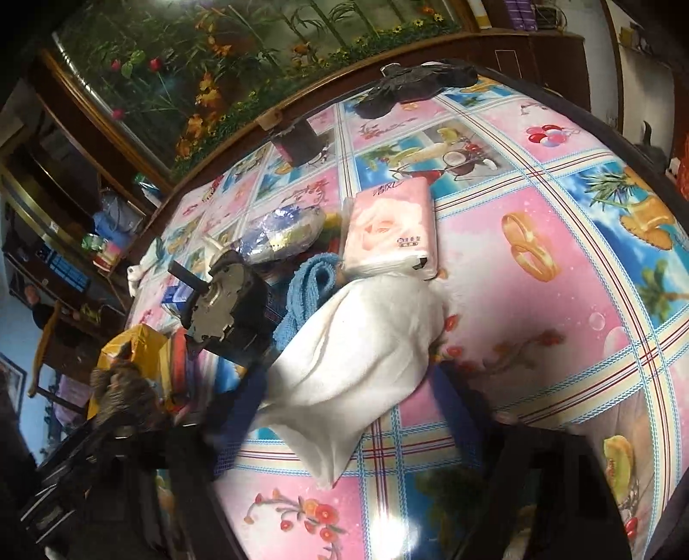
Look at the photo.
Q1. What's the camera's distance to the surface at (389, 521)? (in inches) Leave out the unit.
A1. 3.6

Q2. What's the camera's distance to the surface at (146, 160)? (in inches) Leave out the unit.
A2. 41.2

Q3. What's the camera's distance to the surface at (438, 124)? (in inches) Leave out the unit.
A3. 9.4

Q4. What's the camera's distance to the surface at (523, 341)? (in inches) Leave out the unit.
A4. 4.3

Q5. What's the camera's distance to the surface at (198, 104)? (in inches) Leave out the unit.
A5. 35.3

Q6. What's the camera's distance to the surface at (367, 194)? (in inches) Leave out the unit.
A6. 7.2

